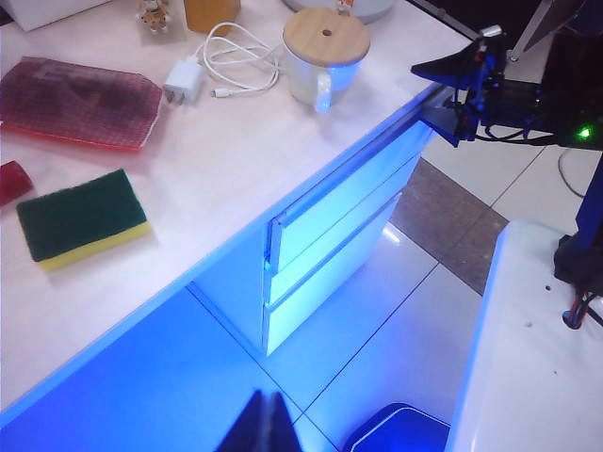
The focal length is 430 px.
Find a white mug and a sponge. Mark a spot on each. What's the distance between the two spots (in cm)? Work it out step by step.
White mug: at (317, 85), depth ≈ 50.8 cm
Sponge: at (78, 221), depth ≈ 40.3 cm
Difference in the image plane ≈ 27.8 cm
Depth difference = 50.8 − 40.3 = 10.5 cm
Straight-line distance = √(difference in the image plane² + depth difference²) = √(27.8² + 10.5²) = 29.7 cm
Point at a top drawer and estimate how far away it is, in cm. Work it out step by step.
Location: (325, 204)
Edge pixels: (269, 251), (419, 122)
Apparent size = √((419 − 269)² + (251 − 122)²) = 198 px
True size ≈ 29.5 cm
Depth = focal length × true size / apparent size = 430 × 29.5 / 198 = 64.1 cm
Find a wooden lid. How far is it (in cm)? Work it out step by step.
Location: (325, 38)
Edge pixels: (284, 27), (367, 48)
Apparent size = √((367 − 284)² + (48 − 27)²) = 86 px
True size ≈ 10.1 cm
Depth = focal length × true size / apparent size = 430 × 10.1 / 86 = 50.5 cm
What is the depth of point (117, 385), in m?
1.094
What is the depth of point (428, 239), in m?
1.455
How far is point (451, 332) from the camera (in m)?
1.279
